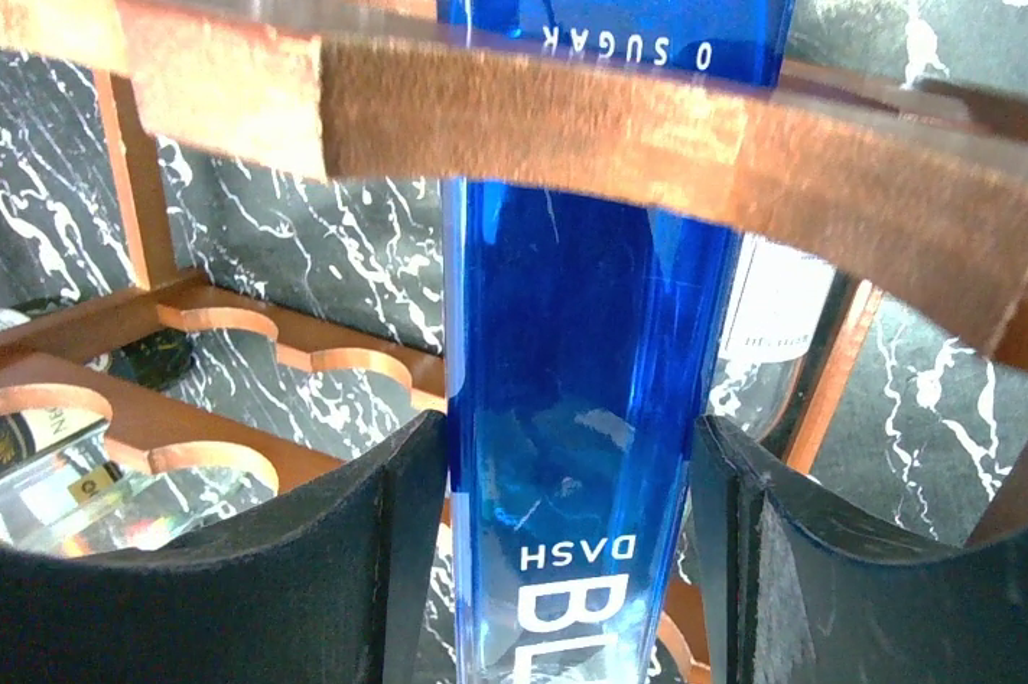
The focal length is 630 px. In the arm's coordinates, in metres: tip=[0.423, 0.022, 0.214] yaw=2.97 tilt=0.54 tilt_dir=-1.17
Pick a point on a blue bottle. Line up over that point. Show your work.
Blue bottle: pixel (586, 280)
Where the gripper would land: (574, 426)
Gap right in the picture ≈ 0.013 m
Gap up in the picture ≈ 0.045 m
Picture right, in the arm's axes = (cos(yaw), sin(yaw)) = (cos(2.97), sin(2.97)) = (-0.985, 0.171)
Picture up, in the arm's axes = (-sin(yaw), cos(yaw)) = (-0.171, -0.985)
Move = gap right × picture right + gap up × picture up = 0.013 × (-0.985, 0.171) + 0.045 × (-0.171, -0.985) = (-0.020, -0.042) m
Goal = tip + move = (0.423, 0.022) + (-0.020, -0.042) = (0.403, -0.020) m
Distance to move = √((-0.020)² + (-0.042)²) = 0.047 m
Already lined up (within 0.02 m)? 0.047 ≥ 0.02, so no
